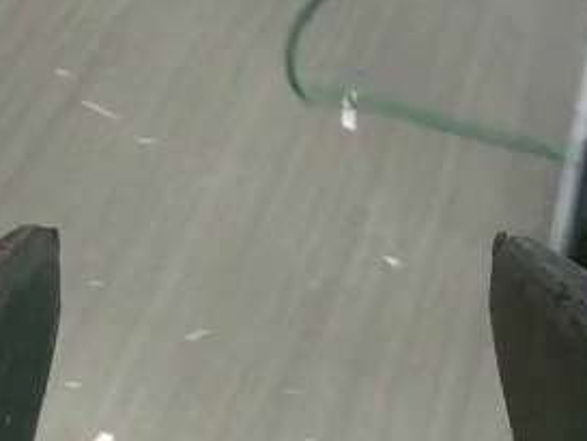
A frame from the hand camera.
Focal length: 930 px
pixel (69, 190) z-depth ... 414 mm.
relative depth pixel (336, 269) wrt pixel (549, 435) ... 355 mm.
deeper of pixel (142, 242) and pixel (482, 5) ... Pixel (482, 5).
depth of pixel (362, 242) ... 491 mm.
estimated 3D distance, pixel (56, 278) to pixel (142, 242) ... 275 mm.
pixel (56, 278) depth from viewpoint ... 151 mm.
